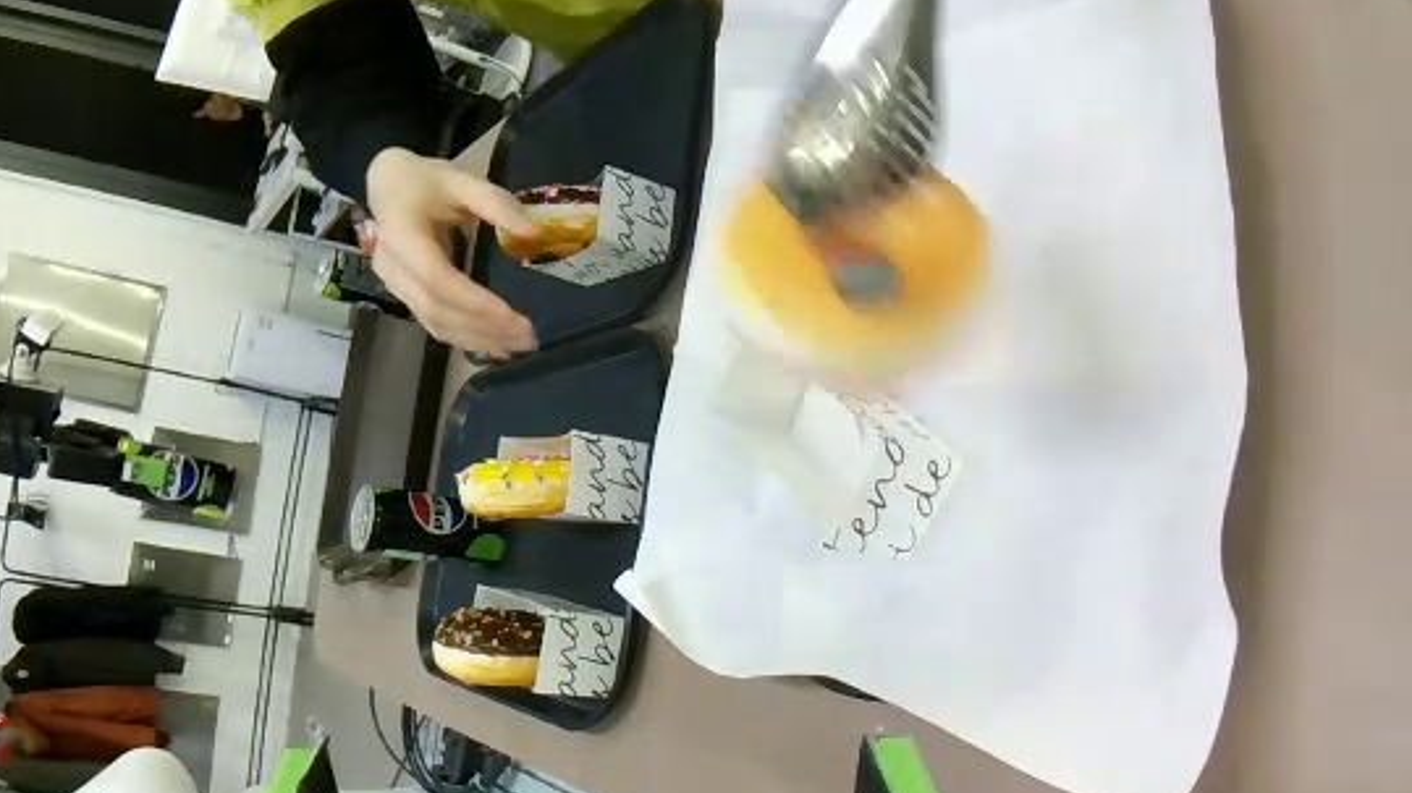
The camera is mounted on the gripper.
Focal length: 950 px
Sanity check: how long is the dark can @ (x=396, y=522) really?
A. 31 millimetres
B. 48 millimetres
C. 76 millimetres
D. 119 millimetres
D.

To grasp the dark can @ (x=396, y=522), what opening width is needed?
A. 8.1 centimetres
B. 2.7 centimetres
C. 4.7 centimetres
C.

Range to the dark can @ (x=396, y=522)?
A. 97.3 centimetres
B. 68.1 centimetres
B.

